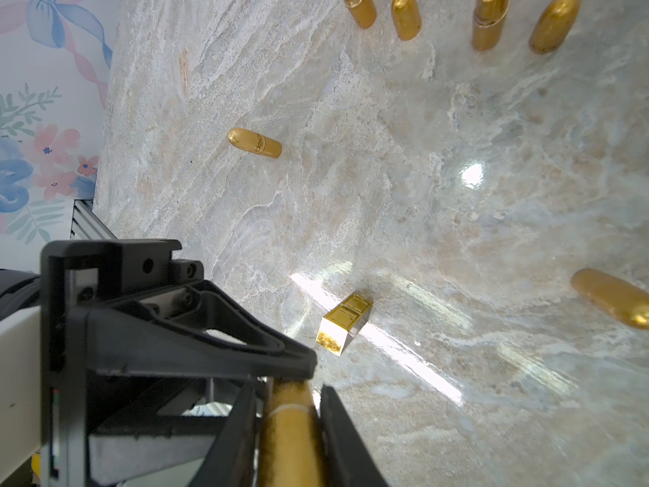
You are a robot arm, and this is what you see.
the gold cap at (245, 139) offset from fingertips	left by 47 millimeters, then up by 55 millimeters, then forward by 211 millimeters
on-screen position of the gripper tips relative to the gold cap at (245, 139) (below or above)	below
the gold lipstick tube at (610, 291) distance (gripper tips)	189 millimeters
